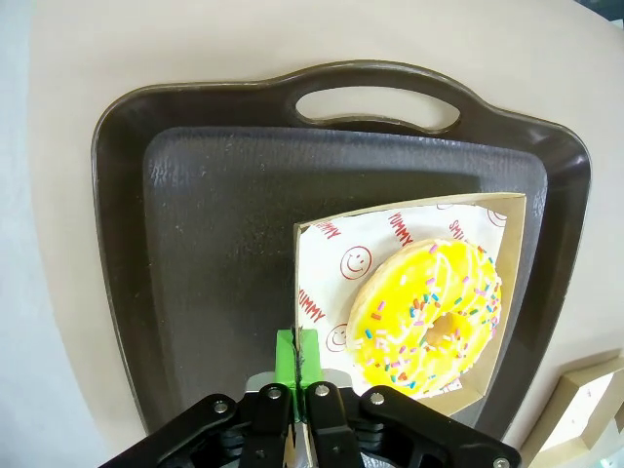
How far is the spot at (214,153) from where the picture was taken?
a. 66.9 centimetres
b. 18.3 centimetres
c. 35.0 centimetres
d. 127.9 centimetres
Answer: b. 18.3 centimetres
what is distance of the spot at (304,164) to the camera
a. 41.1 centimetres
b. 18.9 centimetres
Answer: b. 18.9 centimetres
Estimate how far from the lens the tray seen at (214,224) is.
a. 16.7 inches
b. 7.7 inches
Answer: b. 7.7 inches
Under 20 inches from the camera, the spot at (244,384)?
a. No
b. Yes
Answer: b. Yes
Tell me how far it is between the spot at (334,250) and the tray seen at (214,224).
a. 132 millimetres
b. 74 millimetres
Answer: b. 74 millimetres
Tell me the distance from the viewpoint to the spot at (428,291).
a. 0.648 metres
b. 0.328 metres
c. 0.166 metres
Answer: c. 0.166 metres
